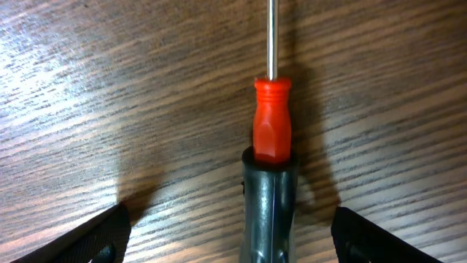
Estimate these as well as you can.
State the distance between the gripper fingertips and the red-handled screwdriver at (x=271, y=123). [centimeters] About 4.8 centimeters from the red-handled screwdriver at (x=271, y=123).
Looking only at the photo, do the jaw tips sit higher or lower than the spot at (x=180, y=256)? The jaw tips are higher in the photo.
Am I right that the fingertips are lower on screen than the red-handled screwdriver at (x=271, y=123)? Yes.
